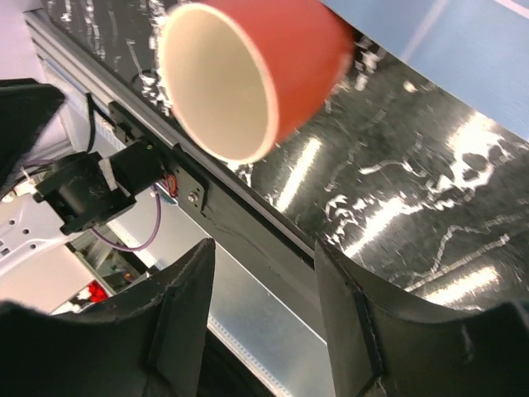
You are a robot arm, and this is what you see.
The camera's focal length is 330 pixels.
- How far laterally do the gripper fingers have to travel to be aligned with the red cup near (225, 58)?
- Left: 2.2 centimeters.
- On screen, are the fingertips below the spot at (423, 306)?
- No.
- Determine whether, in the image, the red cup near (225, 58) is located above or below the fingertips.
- Above.
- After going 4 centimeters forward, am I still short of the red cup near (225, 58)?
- Yes.
